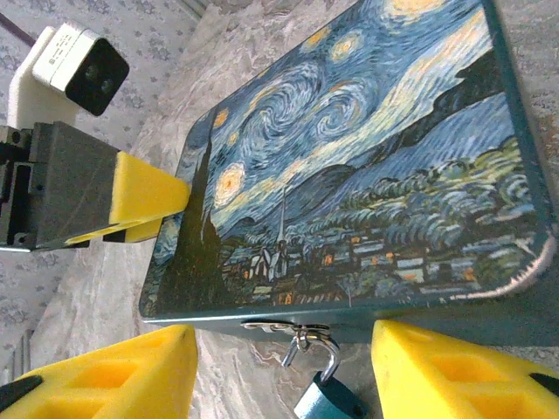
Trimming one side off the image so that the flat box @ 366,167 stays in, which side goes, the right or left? Left.
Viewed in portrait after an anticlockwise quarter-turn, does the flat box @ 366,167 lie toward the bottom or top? Top.
